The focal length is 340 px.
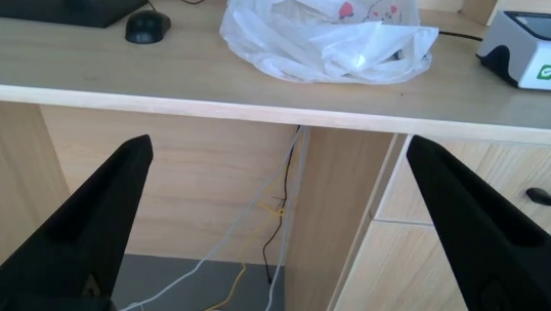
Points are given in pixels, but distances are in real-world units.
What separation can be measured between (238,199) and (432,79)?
0.756 meters

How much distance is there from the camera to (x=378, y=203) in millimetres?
431

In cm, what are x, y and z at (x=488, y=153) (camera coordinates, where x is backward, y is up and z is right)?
(-37.3, 0.2, 22.9)

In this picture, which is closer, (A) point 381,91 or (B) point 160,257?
(A) point 381,91

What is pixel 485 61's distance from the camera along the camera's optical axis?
498 mm

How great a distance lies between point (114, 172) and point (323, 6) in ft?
1.888

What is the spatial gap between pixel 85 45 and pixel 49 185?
0.732 m

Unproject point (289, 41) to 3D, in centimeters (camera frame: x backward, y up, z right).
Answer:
(-37.0, 12.4, 1.5)

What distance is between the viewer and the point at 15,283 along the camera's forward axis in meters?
0.064

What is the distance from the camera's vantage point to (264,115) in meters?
0.341

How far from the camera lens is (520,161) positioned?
1.251 feet

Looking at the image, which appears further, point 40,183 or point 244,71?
point 40,183

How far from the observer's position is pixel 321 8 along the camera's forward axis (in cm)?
59.6

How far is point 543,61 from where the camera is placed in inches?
16.47

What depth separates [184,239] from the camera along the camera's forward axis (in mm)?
1220

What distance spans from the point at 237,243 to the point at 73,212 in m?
1.177

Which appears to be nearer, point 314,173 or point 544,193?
point 544,193

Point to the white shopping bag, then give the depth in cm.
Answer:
(329,25), 31.0 cm
